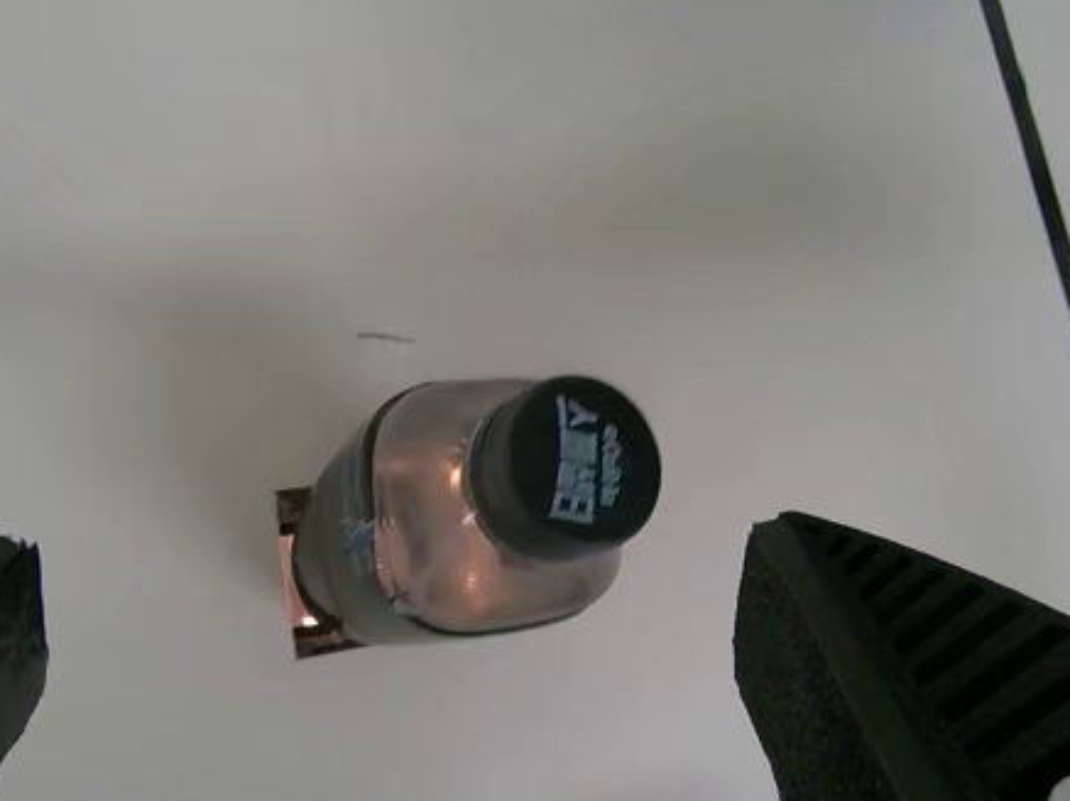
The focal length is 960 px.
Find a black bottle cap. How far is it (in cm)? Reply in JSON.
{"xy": [566, 466], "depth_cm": 20.0}
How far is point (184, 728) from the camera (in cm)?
31.7
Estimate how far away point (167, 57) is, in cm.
36.6
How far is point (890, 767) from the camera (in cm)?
7.7
